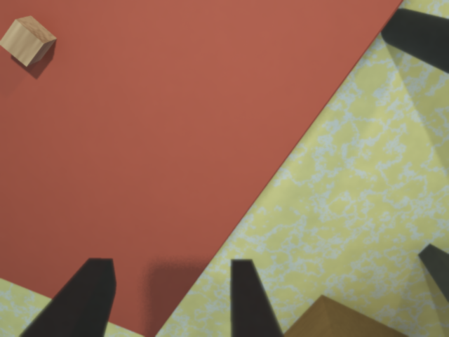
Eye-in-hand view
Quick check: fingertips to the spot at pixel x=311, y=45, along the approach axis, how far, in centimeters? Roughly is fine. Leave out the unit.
20

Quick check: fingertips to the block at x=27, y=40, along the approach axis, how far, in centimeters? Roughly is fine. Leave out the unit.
18

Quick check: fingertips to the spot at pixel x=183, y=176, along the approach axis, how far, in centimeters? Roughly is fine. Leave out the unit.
20

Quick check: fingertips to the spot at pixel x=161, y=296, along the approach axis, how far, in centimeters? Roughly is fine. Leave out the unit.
20

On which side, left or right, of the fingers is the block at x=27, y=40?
left

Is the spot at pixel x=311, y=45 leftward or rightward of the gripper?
right

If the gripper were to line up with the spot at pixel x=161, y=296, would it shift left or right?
left

